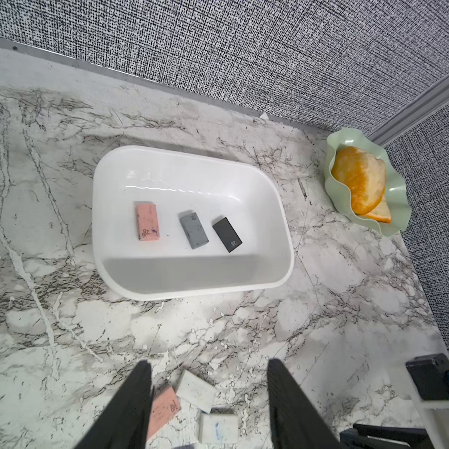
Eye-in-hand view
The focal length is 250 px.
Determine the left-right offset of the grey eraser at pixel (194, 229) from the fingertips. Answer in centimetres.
1.5 left

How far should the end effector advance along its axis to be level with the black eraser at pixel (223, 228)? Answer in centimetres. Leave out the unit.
25.7

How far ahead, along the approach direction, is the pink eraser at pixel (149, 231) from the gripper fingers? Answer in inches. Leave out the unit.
8.3

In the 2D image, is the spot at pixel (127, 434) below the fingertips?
yes

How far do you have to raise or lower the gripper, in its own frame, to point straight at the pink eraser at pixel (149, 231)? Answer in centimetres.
5.4 down

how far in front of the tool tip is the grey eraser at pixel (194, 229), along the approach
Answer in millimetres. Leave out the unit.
237

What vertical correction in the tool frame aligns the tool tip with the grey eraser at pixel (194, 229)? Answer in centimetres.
6.6 down

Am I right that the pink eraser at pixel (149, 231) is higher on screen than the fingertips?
yes

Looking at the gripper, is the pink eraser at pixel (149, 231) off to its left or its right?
left

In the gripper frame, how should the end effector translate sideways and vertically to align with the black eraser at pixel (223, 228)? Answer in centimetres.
2.6 right, then 7.4 down

